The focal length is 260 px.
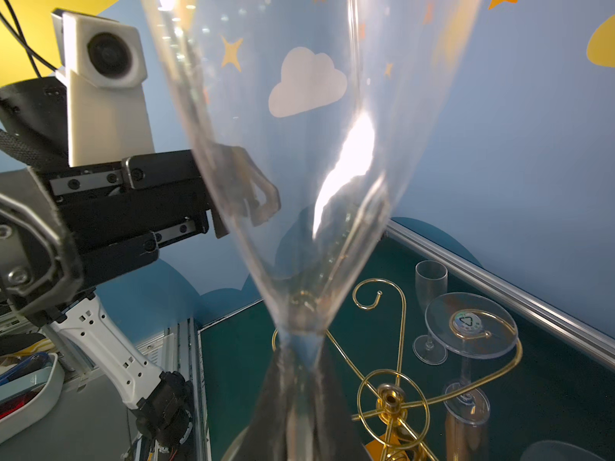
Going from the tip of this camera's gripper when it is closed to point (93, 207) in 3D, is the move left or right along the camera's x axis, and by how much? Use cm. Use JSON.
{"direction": "left", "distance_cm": 11.5}

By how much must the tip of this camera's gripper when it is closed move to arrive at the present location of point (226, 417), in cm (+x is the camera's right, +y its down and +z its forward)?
(-16.8, 32.6, 47.1)

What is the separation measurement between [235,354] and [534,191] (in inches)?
29.46

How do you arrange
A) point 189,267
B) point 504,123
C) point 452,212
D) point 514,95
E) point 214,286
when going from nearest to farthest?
point 514,95 → point 504,123 → point 452,212 → point 189,267 → point 214,286

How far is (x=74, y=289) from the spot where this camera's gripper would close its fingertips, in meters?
0.114

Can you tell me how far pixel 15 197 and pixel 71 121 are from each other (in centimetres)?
5.3

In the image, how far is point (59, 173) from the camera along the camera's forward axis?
128mm

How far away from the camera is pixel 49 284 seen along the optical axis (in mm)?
126

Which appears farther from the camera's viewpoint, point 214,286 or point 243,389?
point 214,286

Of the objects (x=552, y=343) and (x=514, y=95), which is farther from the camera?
(x=552, y=343)

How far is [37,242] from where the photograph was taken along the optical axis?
121 mm

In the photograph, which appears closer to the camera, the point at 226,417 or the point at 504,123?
the point at 504,123

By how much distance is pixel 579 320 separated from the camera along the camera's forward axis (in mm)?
530

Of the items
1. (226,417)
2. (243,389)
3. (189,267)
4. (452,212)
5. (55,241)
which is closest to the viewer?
(55,241)

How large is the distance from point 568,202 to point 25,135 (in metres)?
0.730

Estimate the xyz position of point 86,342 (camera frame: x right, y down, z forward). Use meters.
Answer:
(-0.362, 0.171, 0.417)

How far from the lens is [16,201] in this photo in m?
0.112

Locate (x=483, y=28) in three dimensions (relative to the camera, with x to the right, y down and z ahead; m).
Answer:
(0.330, -0.356, 0.479)

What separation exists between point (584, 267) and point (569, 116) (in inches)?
10.07

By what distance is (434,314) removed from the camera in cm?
27.4

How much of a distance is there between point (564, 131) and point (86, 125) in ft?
2.108

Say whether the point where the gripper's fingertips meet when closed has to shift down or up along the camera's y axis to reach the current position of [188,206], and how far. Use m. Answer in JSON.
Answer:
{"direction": "up", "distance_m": 0.060}

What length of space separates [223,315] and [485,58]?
36.82 inches

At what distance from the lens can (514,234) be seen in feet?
1.934

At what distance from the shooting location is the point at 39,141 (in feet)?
0.554

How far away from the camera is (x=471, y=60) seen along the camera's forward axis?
1.707 ft

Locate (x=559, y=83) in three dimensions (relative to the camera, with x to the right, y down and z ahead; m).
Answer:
(0.406, -0.222, 0.424)
